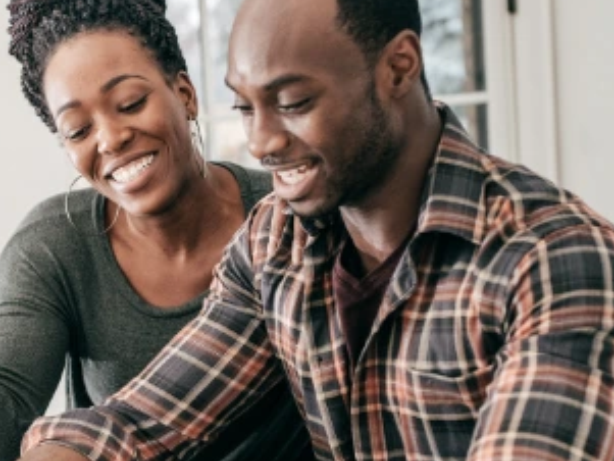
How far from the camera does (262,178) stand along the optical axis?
1926mm

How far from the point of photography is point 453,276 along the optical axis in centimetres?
126

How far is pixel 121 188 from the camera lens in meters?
1.74

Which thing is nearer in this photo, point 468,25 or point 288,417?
point 288,417

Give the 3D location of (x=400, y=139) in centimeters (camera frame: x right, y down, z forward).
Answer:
(8, -8, 132)

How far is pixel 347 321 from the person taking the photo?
138cm

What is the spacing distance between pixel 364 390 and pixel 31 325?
59 centimetres

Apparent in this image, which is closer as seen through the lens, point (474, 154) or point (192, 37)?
point (474, 154)

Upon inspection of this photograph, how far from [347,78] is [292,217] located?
22 centimetres

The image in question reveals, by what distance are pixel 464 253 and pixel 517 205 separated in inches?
2.4

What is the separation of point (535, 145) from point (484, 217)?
9.33 ft

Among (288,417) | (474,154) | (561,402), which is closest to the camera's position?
(561,402)

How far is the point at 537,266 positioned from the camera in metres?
1.19

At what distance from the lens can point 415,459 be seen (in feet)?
4.32

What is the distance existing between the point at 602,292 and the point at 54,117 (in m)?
0.88

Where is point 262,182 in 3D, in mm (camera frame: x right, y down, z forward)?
(-61, -65, 1917)

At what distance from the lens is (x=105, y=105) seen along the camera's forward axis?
173cm

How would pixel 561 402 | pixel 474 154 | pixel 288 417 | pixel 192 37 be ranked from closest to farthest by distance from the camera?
1. pixel 561 402
2. pixel 474 154
3. pixel 288 417
4. pixel 192 37

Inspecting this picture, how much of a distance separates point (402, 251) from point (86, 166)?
554 millimetres

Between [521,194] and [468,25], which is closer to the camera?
[521,194]

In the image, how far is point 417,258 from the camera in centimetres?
128

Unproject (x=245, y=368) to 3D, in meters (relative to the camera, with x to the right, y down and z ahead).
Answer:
(-0.06, 0.14, 1.48)

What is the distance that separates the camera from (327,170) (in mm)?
1287
